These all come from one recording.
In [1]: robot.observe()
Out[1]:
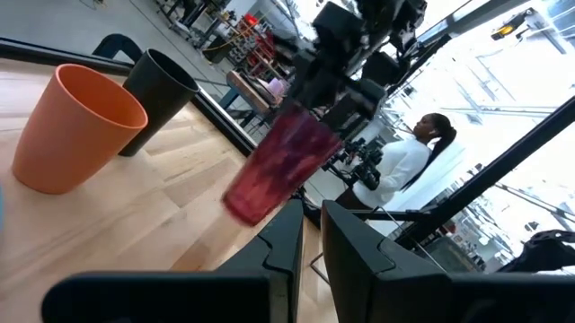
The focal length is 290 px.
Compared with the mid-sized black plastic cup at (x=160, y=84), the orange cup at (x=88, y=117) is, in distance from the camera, closer.
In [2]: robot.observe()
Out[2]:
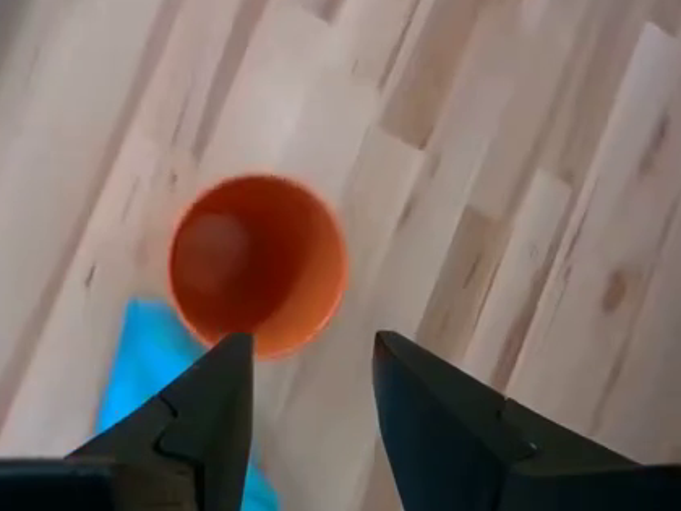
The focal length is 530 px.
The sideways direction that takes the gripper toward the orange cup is left.
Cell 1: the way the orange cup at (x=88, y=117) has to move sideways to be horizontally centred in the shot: right.
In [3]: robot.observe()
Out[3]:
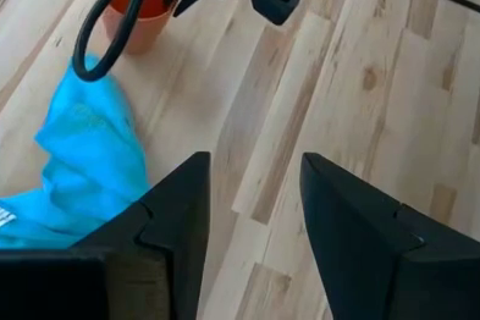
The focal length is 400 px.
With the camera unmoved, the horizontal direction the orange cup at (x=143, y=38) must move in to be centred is right.
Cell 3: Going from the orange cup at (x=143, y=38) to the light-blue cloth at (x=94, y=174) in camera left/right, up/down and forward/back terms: 4 cm left, 14 cm down and 5 cm back.
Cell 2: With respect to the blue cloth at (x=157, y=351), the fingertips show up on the right side of the frame.
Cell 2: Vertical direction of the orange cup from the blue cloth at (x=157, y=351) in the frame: up
